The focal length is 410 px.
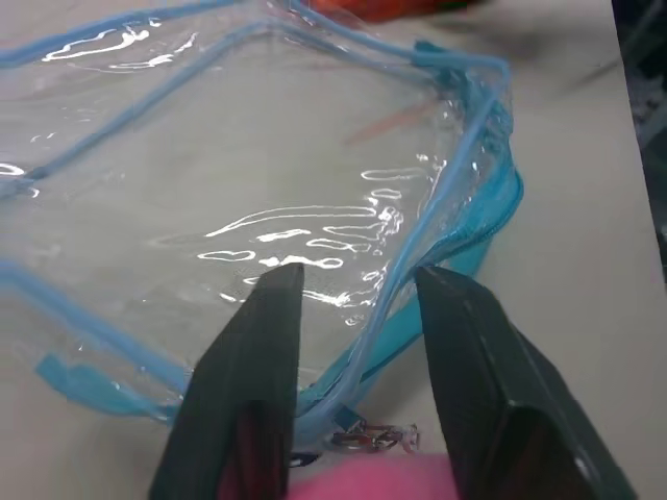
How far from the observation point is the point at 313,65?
24.3 cm

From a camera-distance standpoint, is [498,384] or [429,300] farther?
[429,300]

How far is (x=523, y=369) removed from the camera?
0.061 metres

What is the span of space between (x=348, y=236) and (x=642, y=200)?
17.2 cm

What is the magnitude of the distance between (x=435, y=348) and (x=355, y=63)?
21.0 centimetres

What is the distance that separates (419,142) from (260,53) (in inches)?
4.61

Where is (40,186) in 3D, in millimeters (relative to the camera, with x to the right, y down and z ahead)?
(-127, -28, 176)

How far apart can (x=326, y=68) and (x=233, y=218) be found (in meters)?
0.123

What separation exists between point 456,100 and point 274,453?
0.202 metres

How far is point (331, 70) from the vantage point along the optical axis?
9.51 inches

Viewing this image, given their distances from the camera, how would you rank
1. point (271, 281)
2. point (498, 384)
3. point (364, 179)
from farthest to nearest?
point (364, 179) > point (271, 281) > point (498, 384)

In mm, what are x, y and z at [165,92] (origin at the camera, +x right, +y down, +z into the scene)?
(-89, -85, 216)

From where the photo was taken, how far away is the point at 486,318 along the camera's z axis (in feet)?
0.225

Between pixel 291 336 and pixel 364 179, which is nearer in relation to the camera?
pixel 291 336

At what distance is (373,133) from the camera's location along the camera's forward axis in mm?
206

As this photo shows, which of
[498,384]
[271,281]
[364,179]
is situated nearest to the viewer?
[498,384]

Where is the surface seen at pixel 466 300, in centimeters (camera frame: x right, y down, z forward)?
(2.3, 0.9, 7.3)

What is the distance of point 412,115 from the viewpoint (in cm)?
21.4

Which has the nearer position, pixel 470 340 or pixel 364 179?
pixel 470 340

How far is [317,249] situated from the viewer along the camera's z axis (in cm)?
15.8

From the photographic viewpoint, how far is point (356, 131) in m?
0.208

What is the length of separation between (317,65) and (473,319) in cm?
21.6

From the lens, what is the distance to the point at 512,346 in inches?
2.53
